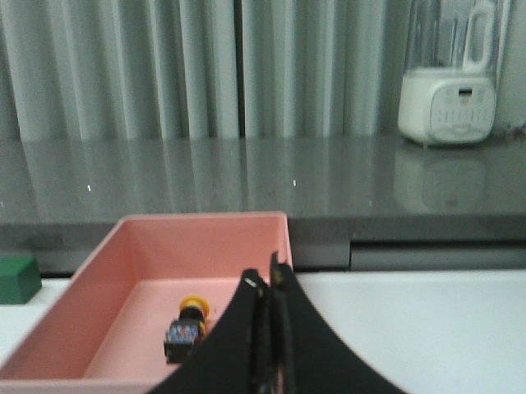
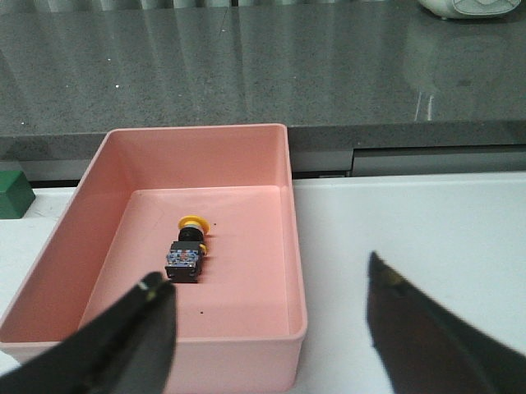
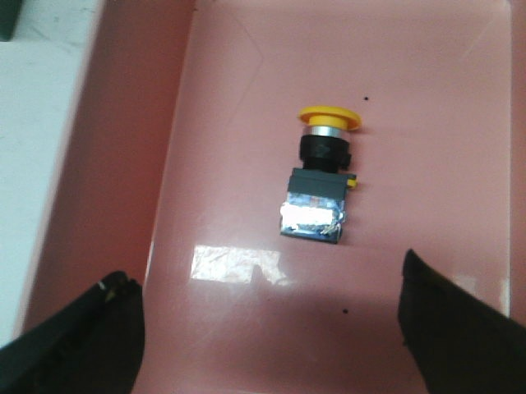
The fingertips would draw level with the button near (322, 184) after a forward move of 12.2 centimeters.
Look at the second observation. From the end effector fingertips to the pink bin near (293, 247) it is 25.8 centimeters.
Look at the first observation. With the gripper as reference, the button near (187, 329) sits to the left.
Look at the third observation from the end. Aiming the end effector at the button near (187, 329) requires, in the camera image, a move down.
